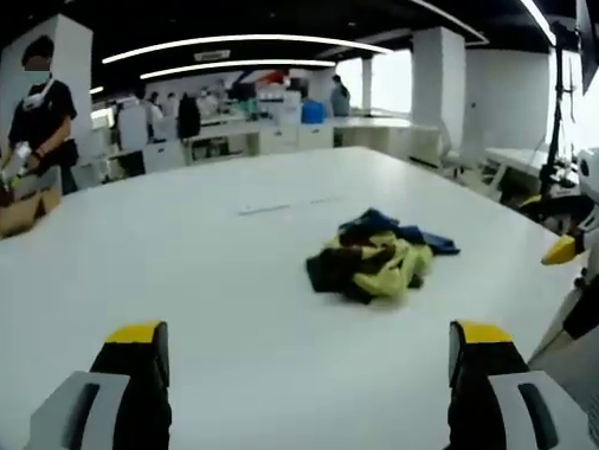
**Question:** How far away does the surface at 272,152 sit from the point where this was shot in cm?
**Answer:** 241 centimeters

**Question:** How far away does the surface at 252,103 sit from the point where this was shot in cm?
**Answer:** 502 centimeters

**Question:** How far away does the surface at 510,147 sit from the point where this was shot in cm?
**Answer:** 293 centimeters

**Question:** How far away does the surface at 139,245 sit from the point where this was shot in cm?
**Answer:** 48 centimeters

**Question:** How far away does the surface at 296,108 sit from the point where this was shot in cm?
**Answer:** 241 centimeters

